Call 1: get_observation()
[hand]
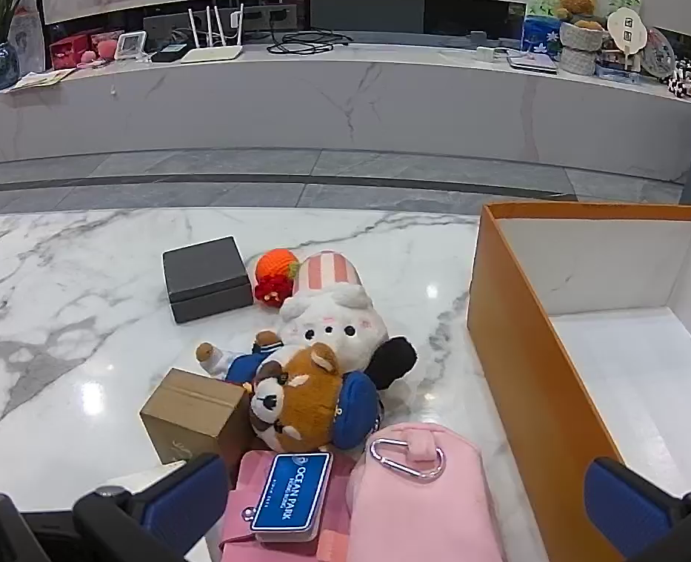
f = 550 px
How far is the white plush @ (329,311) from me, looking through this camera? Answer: approx. 15.2 inches
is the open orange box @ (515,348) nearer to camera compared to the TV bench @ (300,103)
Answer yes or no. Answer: yes
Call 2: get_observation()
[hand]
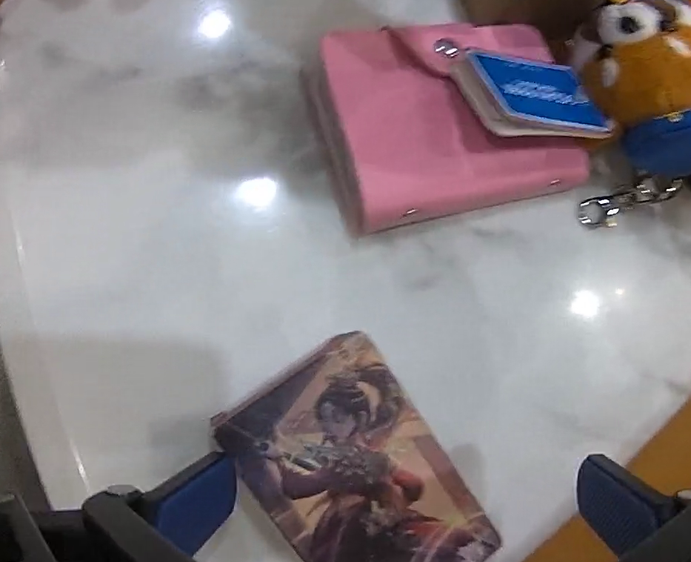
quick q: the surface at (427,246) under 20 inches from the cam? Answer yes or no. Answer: yes
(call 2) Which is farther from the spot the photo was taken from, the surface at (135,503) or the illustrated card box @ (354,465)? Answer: the illustrated card box @ (354,465)
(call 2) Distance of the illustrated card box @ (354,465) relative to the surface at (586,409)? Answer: approx. 4.3 inches
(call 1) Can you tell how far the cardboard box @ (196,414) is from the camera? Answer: approx. 12.7 inches
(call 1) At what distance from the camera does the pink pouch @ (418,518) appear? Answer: approx. 11.0 inches
